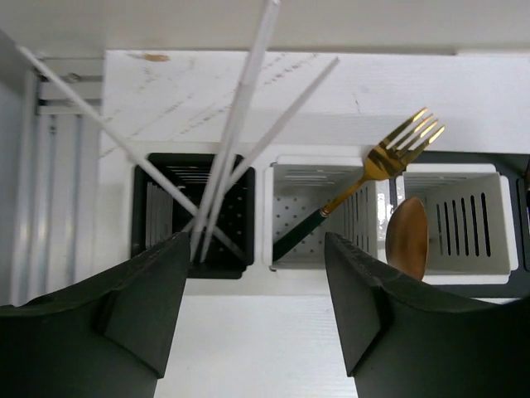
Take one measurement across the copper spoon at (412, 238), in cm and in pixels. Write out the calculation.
Actual size ≈ 2.1 cm
Edges: (386, 238), (427, 238)
Size in the image = 427 - 386 = 41 px
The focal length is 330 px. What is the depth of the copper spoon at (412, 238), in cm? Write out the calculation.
Depth = focal length * actual size / size in the image = 330 * 2.1 / 41 = 16.9 cm
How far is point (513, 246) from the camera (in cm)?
22.8
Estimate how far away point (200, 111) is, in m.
0.37
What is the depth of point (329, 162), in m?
0.23
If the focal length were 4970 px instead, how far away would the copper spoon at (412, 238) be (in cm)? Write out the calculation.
Depth = focal length * actual size / size in the image = 4970 * 2.1 / 41 = 254.6 cm
